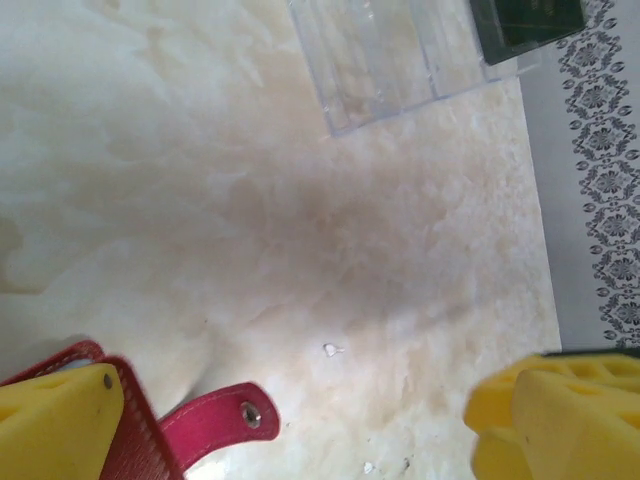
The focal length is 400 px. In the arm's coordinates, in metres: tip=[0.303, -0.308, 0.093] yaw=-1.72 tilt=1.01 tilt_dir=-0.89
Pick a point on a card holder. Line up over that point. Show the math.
Card holder: pixel (140, 450)
Where the gripper would land: (162, 365)
Gap right in the image ≈ -0.010 m
Gap up in the image ≈ -0.025 m
Image right, in the arm's axes = (cos(yaw), sin(yaw)) = (cos(-1.72), sin(-1.72)) = (-0.149, -0.989)
Image up, in the arm's axes = (-sin(yaw), cos(yaw)) = (0.989, -0.149)
Move = gap right × image right + gap up × image up = -0.010 × (-0.149, -0.989) + (-0.025) × (0.989, -0.149) = (-0.023, 0.014) m
Goal = tip + move = (0.303, -0.308) + (-0.023, 0.014) = (0.280, -0.294) m
Length of the move = √((-0.023)² + 0.014²) = 0.027 m
Lined up before moving (within 0.02 m)? 0.027 ≥ 0.02, so no
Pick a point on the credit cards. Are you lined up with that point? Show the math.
Credit cards: pixel (525, 25)
Where the gripper would land: (162, 365)
Gap right in the image ≈ 0.147 m
Gap up in the image ≈ 0.184 m
Image right, in the arm's axes = (cos(yaw), sin(yaw)) = (cos(-1.72), sin(-1.72)) = (-0.149, -0.989)
Image up, in the arm's axes = (-sin(yaw), cos(yaw)) = (0.989, -0.149)
Move = gap right × image right + gap up × image up = 0.147 × (-0.149, -0.989) + 0.184 × (0.989, -0.149) = (0.160, -0.173) m
Goal = tip + move = (0.303, -0.308) + (0.160, -0.173) = (0.463, -0.481) m
Length of the move = √(0.160² + (-0.173)²) = 0.236 m
Lined up (within 0.02 m)? 0.236 ≥ 0.02, so no
